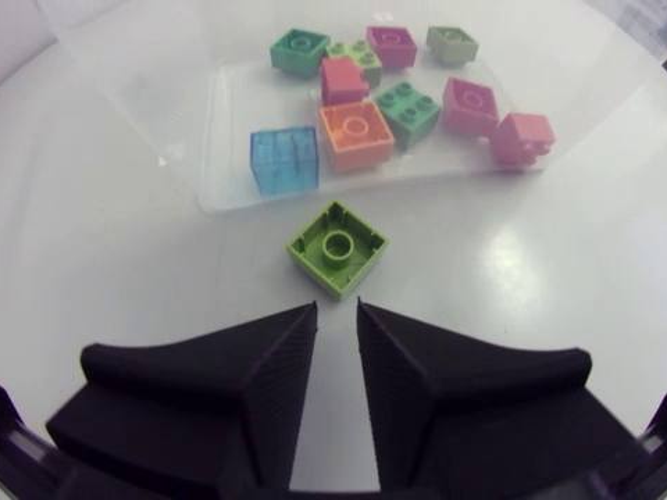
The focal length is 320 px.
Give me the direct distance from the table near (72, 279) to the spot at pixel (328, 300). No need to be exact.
6 inches
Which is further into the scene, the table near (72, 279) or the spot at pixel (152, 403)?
The table near (72, 279)
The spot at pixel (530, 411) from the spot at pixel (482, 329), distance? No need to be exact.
4 inches
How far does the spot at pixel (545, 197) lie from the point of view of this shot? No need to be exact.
7 inches
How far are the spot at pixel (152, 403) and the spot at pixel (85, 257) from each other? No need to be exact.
7 inches
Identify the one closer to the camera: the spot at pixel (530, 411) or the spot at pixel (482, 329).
The spot at pixel (530, 411)
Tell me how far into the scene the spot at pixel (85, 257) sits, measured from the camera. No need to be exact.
6 inches
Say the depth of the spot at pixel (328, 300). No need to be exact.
6 inches
